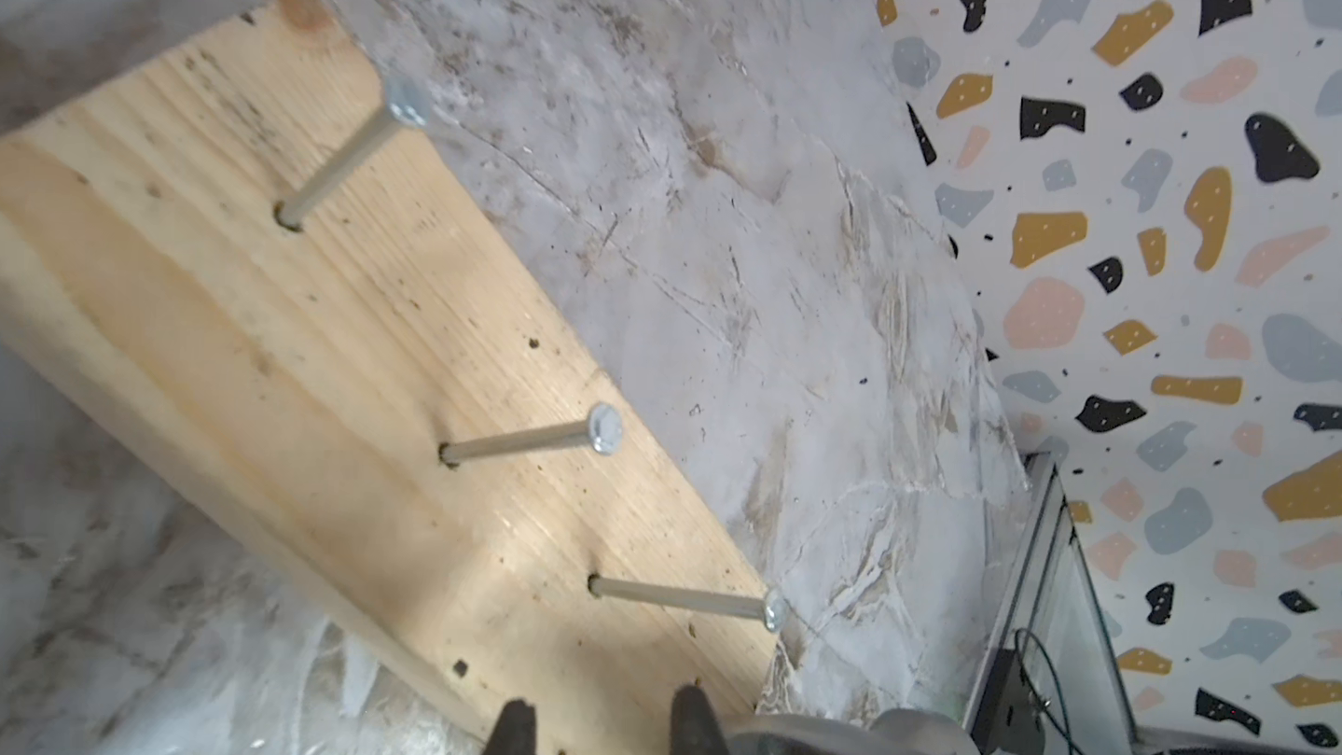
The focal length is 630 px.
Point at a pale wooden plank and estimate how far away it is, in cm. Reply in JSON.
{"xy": [297, 335], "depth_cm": 11.2}
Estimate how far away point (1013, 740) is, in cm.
36.7
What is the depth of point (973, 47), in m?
0.473
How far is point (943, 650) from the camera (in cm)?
35.2
